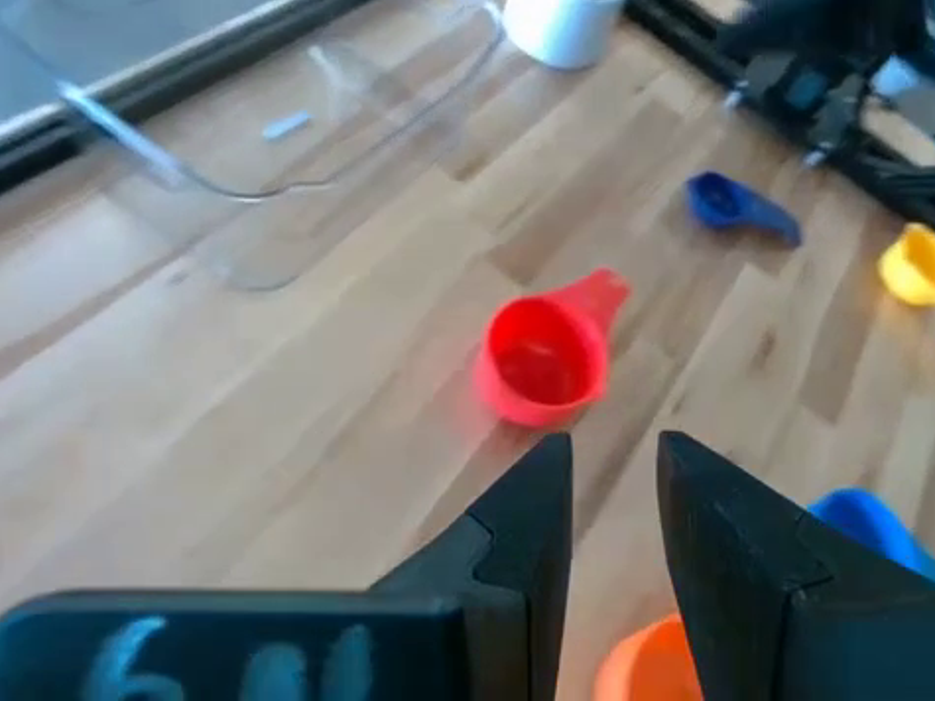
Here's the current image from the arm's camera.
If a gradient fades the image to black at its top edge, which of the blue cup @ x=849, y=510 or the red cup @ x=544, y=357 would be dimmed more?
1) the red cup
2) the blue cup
1)
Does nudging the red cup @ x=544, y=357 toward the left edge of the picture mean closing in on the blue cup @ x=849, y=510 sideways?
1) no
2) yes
1)
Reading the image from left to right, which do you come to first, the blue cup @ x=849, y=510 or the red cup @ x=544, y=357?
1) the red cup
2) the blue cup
1)
